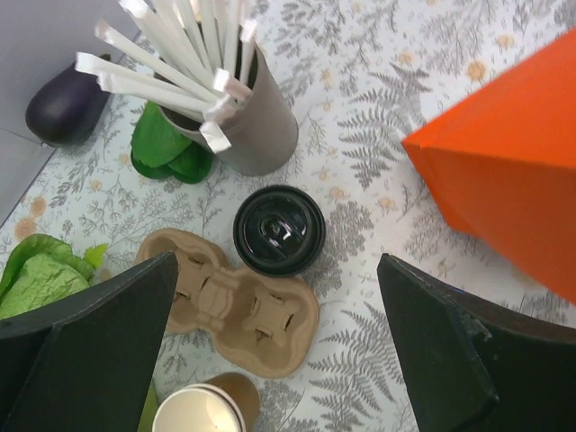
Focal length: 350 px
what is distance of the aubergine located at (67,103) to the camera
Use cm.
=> 46.4 cm
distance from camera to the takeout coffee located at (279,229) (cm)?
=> 32.8 cm
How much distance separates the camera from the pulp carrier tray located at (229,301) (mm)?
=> 371 mm
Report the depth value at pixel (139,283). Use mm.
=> 111 mm
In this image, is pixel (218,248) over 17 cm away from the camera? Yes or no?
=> yes
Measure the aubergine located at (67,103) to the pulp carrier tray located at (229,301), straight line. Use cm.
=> 34.5 cm
